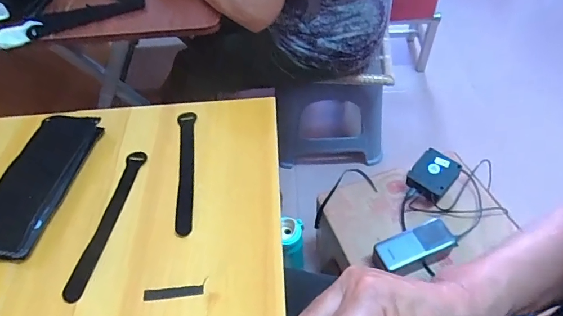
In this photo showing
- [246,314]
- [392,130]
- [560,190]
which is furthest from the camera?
[560,190]

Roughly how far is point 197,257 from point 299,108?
24.14 inches

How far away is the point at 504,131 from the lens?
1547mm

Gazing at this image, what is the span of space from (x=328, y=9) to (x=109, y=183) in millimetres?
486

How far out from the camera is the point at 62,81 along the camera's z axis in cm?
82.3

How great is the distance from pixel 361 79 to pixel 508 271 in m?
0.646

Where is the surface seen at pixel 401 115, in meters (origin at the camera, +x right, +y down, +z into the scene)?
(0.413, -0.146, 1.368)

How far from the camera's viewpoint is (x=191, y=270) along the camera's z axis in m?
0.422

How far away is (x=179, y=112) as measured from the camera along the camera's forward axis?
56.8 cm

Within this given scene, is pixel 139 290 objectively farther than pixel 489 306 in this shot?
Yes

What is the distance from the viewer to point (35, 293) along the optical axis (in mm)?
415

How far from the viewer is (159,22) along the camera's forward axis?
657mm

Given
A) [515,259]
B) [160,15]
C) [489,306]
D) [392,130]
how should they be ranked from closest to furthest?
[489,306]
[515,259]
[160,15]
[392,130]

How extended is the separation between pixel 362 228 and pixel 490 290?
1.502 ft

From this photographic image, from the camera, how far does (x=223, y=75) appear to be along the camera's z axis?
0.902 m

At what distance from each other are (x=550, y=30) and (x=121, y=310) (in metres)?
1.702

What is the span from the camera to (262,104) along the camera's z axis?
582 millimetres

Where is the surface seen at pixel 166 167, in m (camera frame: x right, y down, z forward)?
(-0.146, 0.012, 0.509)

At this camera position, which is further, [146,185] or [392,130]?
[392,130]

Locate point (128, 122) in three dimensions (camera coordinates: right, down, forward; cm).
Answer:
(-22.0, -5.0, 57.1)

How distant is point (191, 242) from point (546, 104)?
159.0 centimetres

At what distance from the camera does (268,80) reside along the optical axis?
88.8cm

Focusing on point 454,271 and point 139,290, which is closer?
point 454,271
